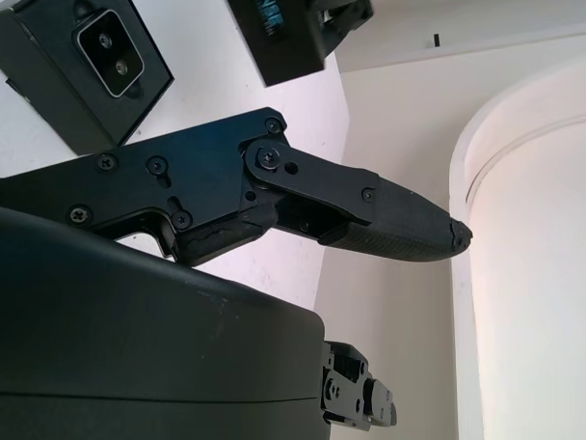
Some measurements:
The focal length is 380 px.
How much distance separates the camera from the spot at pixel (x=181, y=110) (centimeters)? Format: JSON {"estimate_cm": 35.3}
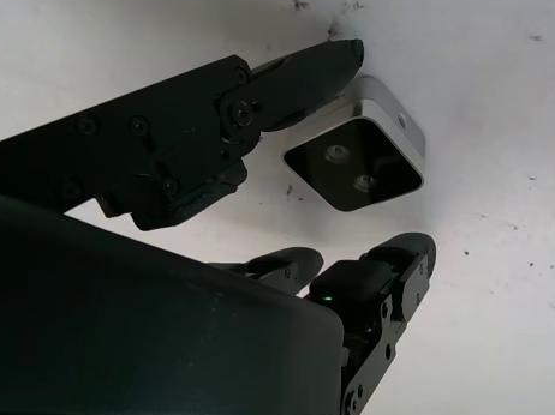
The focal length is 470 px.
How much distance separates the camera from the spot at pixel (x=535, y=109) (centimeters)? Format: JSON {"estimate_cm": 15.3}
